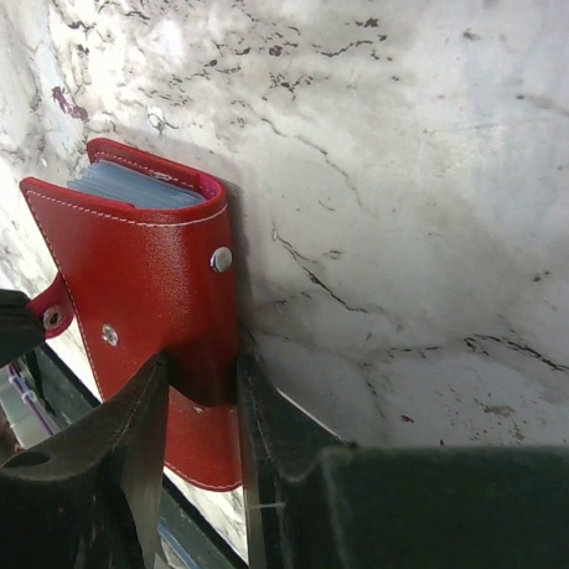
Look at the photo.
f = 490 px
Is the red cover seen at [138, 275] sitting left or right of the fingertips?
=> left
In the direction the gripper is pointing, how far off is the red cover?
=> 0.8 centimeters
